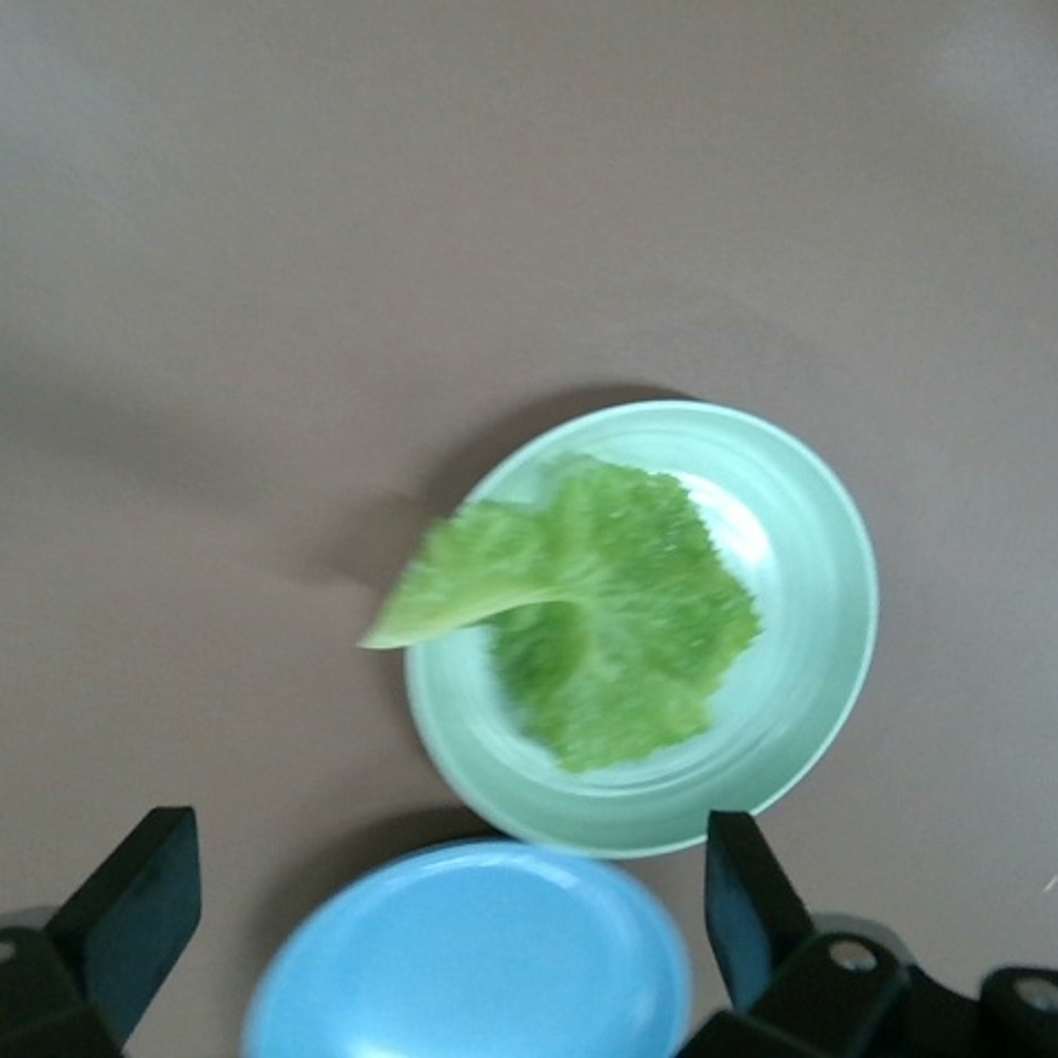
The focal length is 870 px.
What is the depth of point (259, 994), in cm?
36.1
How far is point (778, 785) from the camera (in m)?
0.385
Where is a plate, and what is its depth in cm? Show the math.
Pixel: (502, 947)
Edge pixels: (283, 948), (682, 948)
Apparent size = 682 - 283 = 399 px
True size ~ 17.7 cm
Distance from the camera = focal length * true size / apparent size = 870 * 17.7 / 399 = 38.6 cm
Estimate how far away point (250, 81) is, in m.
0.299
